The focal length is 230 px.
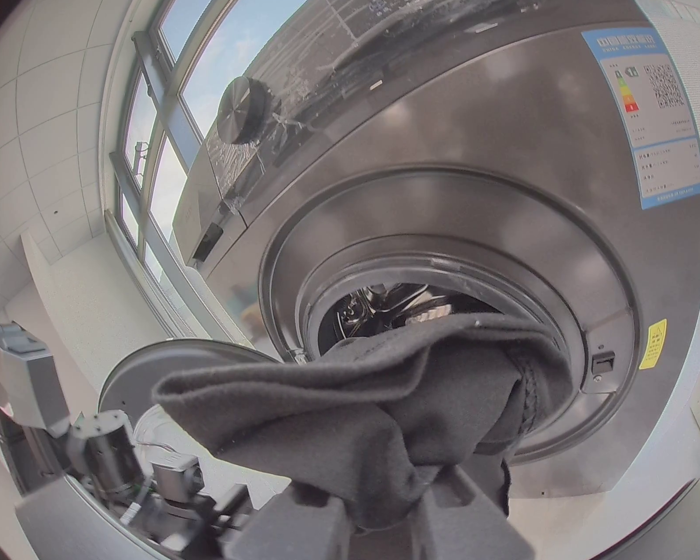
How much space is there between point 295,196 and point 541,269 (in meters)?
0.195

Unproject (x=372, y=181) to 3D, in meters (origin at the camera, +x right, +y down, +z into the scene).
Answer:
(0.015, -0.069, 0.154)

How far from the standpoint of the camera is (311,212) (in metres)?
0.194

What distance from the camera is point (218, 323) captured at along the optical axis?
223.9 cm

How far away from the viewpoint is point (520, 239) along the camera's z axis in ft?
0.409

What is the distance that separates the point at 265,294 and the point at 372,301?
366 mm

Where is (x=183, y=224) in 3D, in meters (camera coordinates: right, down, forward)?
(-0.251, -0.087, 0.303)

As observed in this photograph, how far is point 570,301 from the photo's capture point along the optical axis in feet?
0.396

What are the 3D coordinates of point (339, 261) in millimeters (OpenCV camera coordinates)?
(-10, -17, 212)

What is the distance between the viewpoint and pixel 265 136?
161 millimetres

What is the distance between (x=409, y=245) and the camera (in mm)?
170

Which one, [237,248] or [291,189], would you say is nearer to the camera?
[291,189]

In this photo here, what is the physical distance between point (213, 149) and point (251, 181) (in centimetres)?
7.5

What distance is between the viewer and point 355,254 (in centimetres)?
20.0

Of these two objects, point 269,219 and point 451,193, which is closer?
point 451,193

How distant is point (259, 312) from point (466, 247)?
28.2 centimetres

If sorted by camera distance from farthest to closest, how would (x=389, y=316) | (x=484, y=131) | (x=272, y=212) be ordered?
(x=389, y=316) > (x=272, y=212) > (x=484, y=131)

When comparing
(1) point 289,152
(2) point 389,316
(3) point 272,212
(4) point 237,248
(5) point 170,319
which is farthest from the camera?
(5) point 170,319

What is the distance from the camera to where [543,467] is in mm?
196

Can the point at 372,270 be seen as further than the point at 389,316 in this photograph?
No

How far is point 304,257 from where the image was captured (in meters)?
0.230

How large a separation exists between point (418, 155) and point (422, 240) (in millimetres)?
61

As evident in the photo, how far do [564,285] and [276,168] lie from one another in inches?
9.36
